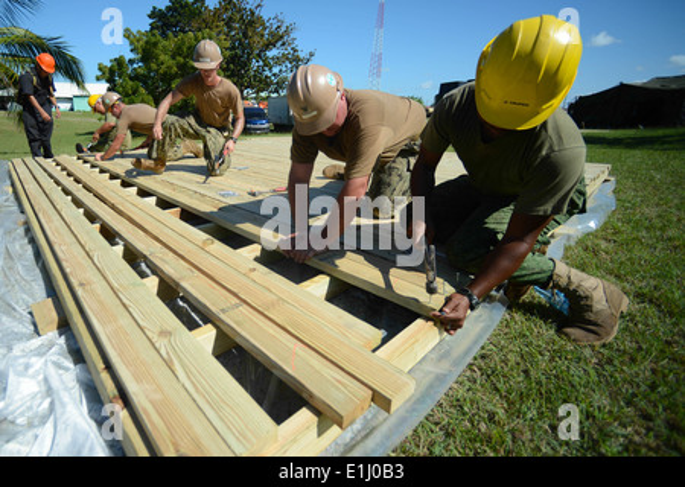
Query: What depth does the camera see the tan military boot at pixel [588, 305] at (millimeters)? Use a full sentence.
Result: In this image, the depth of the tan military boot at pixel [588, 305] is roughly 1007mm.
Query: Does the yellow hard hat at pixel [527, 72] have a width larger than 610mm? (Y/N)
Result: N
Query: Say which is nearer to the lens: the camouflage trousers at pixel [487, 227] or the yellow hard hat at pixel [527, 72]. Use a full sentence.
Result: Comparing the camouflage trousers at pixel [487, 227] and the yellow hard hat at pixel [527, 72], the smaller distance from the camera belongs to the yellow hard hat.
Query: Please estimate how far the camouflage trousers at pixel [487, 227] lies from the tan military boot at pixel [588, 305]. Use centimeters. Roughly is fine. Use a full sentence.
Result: The camouflage trousers at pixel [487, 227] and the tan military boot at pixel [588, 305] are 31cm apart.
